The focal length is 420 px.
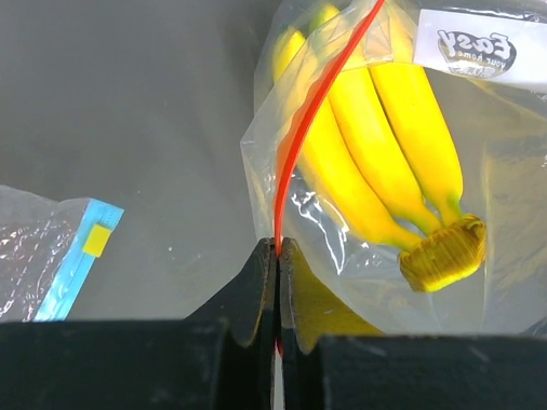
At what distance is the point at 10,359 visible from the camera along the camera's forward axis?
0.033 m

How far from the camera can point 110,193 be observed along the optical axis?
27.8 centimetres

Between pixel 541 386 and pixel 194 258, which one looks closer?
pixel 541 386

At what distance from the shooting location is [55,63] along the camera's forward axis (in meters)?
0.257

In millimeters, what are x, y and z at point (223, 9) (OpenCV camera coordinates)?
(-35, -135, 286)

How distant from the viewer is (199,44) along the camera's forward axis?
0.284 meters

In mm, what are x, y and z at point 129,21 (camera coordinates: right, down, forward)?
(-93, -119, 267)

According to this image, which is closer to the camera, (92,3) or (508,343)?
(508,343)

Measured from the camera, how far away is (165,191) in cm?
29.0

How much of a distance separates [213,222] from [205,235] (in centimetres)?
1.1

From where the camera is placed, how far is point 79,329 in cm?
3.5

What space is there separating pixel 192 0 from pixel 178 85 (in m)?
0.058

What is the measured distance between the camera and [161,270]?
296 millimetres

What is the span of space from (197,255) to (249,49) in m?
0.151

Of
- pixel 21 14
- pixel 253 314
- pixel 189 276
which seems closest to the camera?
pixel 253 314

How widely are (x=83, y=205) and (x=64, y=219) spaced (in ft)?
0.036

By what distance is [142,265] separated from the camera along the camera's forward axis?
29.2cm
